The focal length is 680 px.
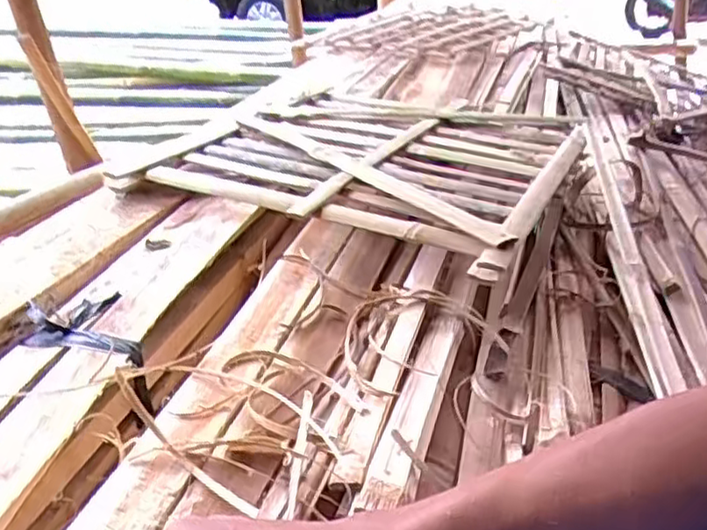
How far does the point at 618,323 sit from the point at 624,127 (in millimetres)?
573

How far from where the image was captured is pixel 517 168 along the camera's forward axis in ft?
2.81

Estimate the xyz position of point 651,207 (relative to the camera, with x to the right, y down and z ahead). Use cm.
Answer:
(40.2, -7.8, 91.4)

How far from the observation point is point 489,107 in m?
1.08

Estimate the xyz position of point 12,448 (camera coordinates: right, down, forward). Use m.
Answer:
(-0.240, 0.130, 0.478)

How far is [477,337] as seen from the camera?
25.62 inches

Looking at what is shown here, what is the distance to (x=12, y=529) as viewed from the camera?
0.48m

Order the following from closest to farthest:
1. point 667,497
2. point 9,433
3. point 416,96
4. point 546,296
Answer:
point 667,497 < point 9,433 < point 546,296 < point 416,96

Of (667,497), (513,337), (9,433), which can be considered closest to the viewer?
(667,497)

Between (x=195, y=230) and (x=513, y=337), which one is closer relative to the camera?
(x=513, y=337)

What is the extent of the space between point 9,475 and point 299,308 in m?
0.27

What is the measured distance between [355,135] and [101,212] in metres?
0.36

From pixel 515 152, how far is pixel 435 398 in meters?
0.45

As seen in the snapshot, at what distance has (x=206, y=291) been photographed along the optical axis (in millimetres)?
710

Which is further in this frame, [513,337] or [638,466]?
[513,337]

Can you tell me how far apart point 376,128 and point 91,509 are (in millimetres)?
666

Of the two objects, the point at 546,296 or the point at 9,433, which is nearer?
the point at 9,433

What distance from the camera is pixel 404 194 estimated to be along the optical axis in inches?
30.13

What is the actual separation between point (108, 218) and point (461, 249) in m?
0.40

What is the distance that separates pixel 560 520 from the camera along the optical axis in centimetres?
27.0

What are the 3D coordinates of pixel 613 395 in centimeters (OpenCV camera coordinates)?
(24.9, 12.5, 64.9)

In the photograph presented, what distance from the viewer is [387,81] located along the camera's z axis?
131.5 cm

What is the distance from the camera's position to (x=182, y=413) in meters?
0.52
